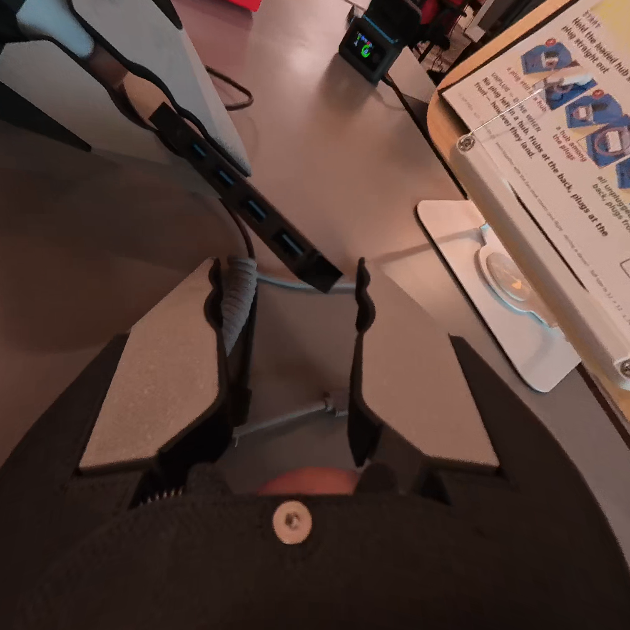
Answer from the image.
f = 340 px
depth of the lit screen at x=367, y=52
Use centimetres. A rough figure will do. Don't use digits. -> Forty-five centimetres.
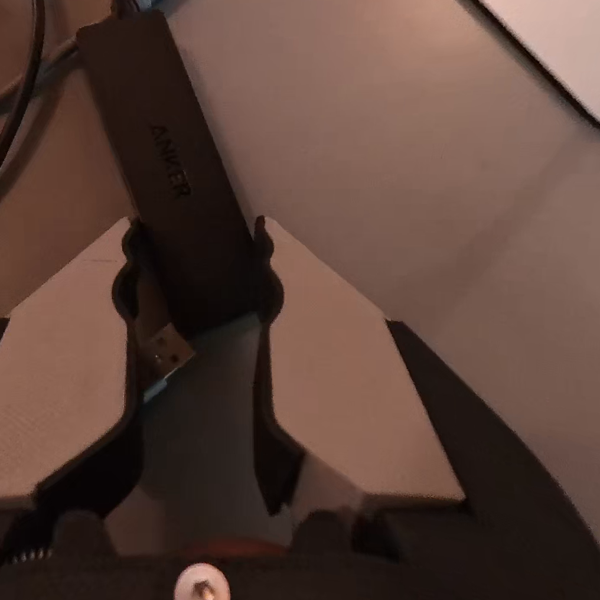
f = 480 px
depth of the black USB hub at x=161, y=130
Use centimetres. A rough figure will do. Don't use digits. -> Fourteen centimetres.
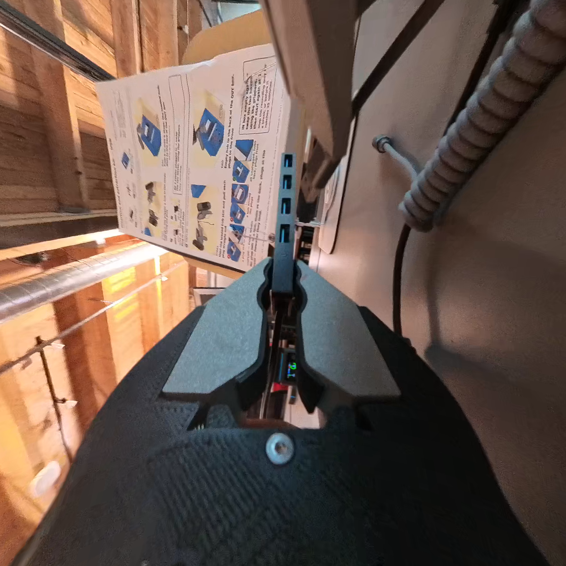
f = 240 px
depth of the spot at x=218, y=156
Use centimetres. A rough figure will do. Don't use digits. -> Thirty-five centimetres.
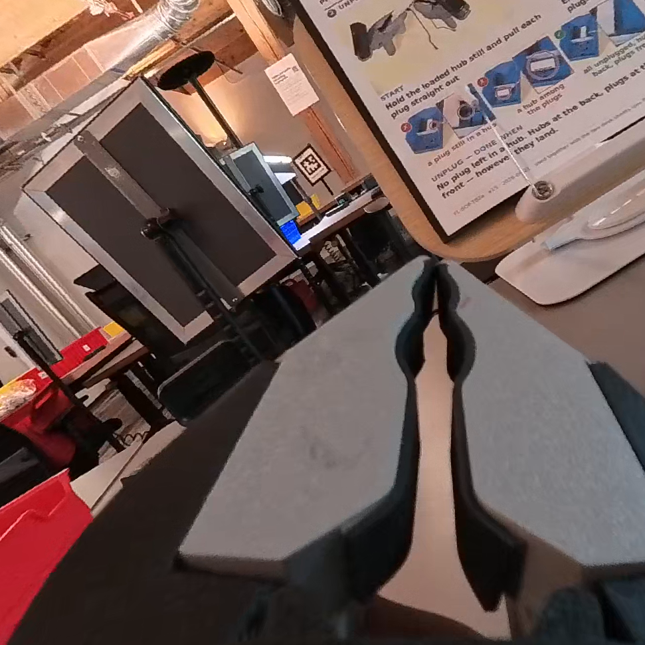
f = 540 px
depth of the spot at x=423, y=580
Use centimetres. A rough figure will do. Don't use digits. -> Twenty-three centimetres.
